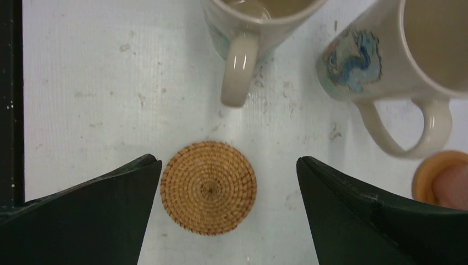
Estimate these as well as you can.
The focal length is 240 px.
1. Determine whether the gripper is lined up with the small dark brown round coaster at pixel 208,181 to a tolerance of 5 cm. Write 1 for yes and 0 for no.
0
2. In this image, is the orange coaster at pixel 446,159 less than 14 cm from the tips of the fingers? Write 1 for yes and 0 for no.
0
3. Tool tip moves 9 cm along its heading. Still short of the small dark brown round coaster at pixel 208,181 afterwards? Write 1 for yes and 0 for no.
0
